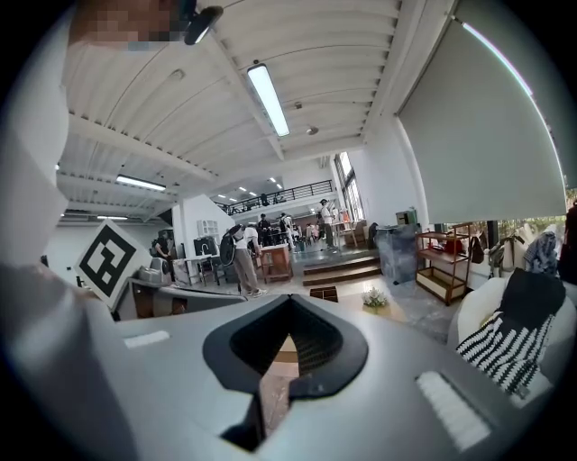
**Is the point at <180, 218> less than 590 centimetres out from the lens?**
Yes.

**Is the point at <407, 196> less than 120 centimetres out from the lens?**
No.

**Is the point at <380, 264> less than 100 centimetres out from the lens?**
No.

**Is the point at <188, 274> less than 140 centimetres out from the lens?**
No.

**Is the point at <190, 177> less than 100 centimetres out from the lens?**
No.

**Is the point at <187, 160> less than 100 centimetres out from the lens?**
No.

